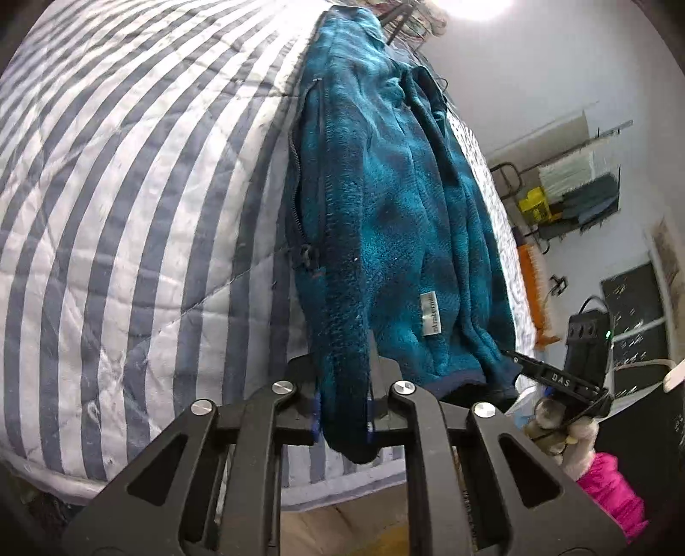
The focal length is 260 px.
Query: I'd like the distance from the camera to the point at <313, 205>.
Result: Approximately 0.117 metres.
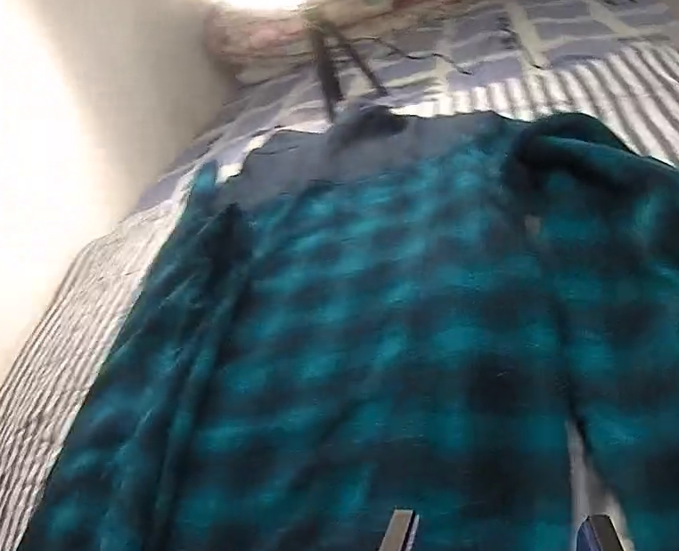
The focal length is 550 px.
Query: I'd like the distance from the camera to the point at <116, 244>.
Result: Approximately 0.806 metres.
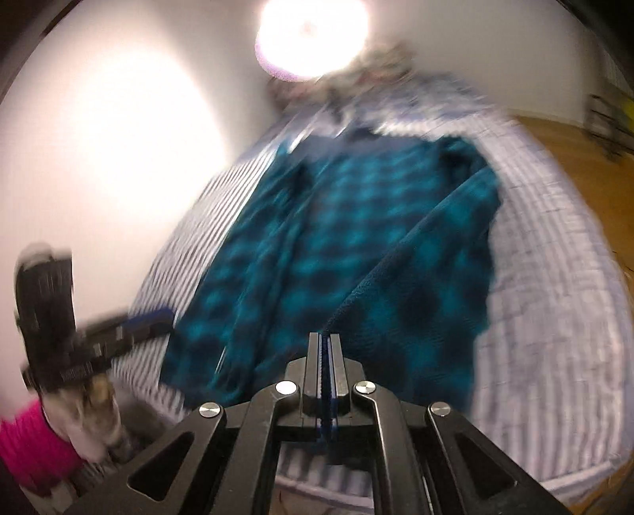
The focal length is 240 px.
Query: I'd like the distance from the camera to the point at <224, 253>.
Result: Approximately 0.400 metres.
